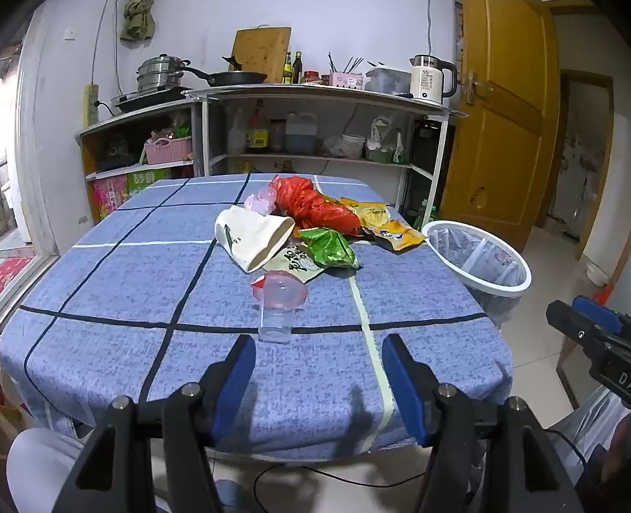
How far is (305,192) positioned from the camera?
31.8 centimetres

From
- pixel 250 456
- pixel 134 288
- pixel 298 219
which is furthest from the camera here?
pixel 298 219

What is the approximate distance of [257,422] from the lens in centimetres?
13.1

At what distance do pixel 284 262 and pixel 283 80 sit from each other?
4.065 ft

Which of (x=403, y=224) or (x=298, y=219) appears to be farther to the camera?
(x=403, y=224)

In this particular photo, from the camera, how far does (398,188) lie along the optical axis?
1.495m

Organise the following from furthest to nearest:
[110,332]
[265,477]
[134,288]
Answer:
1. [265,477]
2. [134,288]
3. [110,332]

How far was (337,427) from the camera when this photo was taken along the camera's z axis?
0.447ft

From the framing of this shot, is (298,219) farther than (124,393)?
Yes

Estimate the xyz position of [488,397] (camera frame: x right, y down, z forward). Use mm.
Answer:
(156, 124, 164)

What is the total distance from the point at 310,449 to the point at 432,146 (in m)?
1.388

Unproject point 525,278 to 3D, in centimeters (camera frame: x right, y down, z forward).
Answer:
(38.5, 3.3, 35.1)

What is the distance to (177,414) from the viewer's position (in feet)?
0.189

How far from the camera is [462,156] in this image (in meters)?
1.040

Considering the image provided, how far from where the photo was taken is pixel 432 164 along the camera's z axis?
1.115 meters

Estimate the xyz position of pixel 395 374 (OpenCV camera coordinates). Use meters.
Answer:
(0.033, 0.048, 0.094)

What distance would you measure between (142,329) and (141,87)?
4.108ft

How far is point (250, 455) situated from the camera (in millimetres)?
145

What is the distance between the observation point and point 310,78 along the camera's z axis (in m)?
1.099

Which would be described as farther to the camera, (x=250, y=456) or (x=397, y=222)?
(x=397, y=222)

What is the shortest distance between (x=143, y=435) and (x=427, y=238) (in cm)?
39.6

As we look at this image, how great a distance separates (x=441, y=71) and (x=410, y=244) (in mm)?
972

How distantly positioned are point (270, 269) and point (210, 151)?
937 millimetres
